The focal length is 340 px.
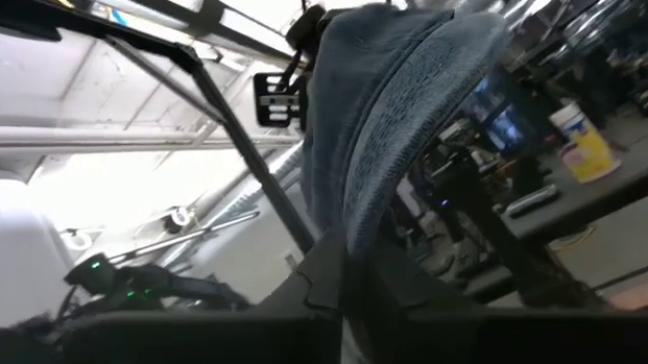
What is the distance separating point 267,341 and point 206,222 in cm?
536.6

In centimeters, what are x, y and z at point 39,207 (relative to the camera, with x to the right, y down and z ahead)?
(-225.1, 19.7, 260.3)

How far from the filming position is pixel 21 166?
2.609m

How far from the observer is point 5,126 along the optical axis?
2.111 m

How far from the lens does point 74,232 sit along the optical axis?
339.8cm

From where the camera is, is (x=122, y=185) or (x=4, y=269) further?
(x=122, y=185)

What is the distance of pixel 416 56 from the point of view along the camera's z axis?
0.327 ft

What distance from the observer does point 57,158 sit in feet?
9.122

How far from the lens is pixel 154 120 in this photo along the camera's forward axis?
3266 millimetres

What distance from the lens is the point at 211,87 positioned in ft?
2.810

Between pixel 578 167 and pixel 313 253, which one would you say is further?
pixel 578 167

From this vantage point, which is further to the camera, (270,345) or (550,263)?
(550,263)

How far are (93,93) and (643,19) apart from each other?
6.407 metres

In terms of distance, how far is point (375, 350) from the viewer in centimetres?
8.1

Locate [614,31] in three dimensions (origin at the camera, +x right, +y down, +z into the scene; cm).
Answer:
(388.4, -201.4, 458.1)

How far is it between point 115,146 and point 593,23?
5992 mm

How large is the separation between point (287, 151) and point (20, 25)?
450.3 cm
